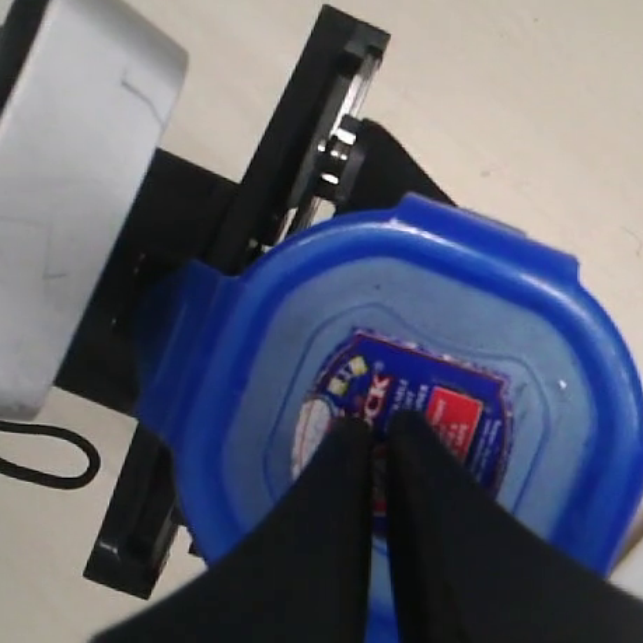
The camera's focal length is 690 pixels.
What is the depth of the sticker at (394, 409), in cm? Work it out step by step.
Actual size ≈ 3.6 cm
Endpoints: (304, 402), (512, 420)
Size in pixels = √((512 − 304)² + (420 − 402)²) = 209 px
Distance from the camera = focal length × actual size / size in pixels = 690 × 3.6 / 209 = 11.9 cm
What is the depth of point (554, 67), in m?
0.301
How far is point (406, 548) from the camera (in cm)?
9.0
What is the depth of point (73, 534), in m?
0.313
